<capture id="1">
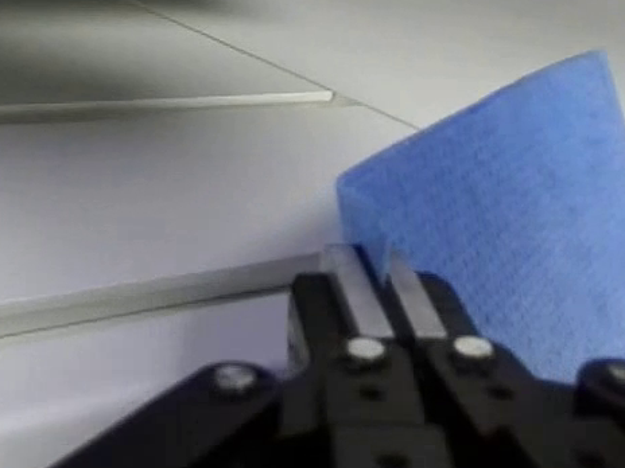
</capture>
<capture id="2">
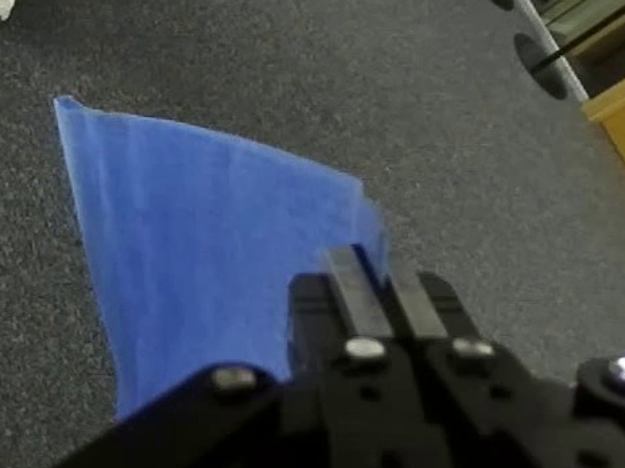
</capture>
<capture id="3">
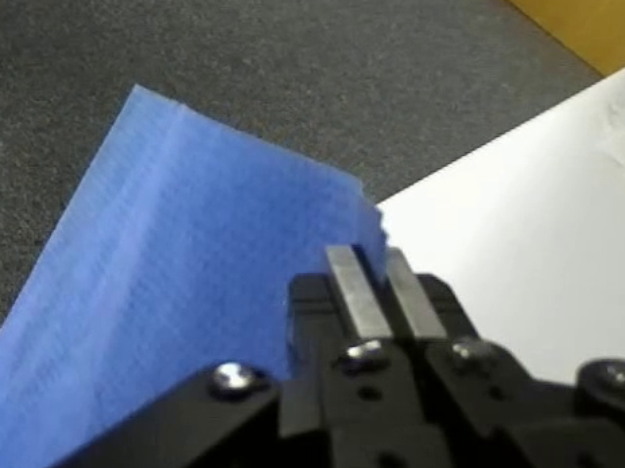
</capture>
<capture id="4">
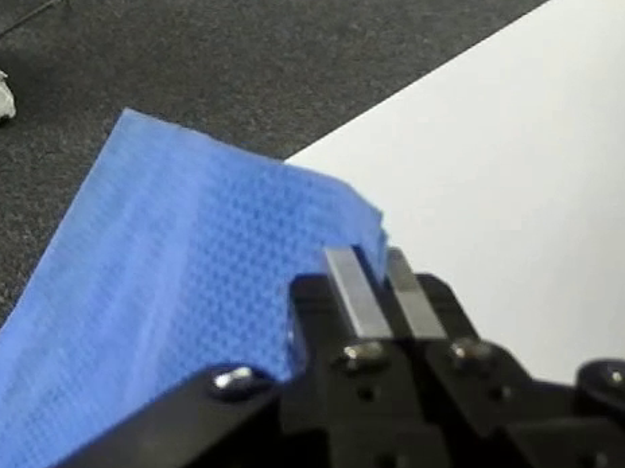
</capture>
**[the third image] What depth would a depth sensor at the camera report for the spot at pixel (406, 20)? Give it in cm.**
362.1 cm.

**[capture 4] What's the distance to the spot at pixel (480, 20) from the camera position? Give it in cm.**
290.5 cm.

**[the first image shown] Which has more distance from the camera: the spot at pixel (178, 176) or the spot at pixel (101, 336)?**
The spot at pixel (178, 176).

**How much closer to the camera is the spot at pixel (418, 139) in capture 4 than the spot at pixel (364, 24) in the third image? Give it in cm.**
276.9 cm.

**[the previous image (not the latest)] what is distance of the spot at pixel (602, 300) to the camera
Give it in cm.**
79.1 cm.

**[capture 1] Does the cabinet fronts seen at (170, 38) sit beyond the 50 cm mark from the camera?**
Yep.

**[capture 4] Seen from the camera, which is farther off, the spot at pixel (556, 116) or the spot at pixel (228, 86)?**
The spot at pixel (228, 86).

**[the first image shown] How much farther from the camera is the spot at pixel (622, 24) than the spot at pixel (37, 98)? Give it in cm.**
60.6 cm.

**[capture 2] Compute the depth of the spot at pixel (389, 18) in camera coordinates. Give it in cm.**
332.7 cm.

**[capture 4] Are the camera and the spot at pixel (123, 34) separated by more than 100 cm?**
Yep.

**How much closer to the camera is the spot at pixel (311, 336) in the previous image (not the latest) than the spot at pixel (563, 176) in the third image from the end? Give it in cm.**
357.7 cm.

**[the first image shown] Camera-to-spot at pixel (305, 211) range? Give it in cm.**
37.2 cm.

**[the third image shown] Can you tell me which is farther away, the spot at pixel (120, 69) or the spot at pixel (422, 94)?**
The spot at pixel (422, 94).

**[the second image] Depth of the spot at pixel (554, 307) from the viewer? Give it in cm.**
307.5 cm.

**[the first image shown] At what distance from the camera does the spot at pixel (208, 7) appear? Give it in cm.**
77.7 cm.

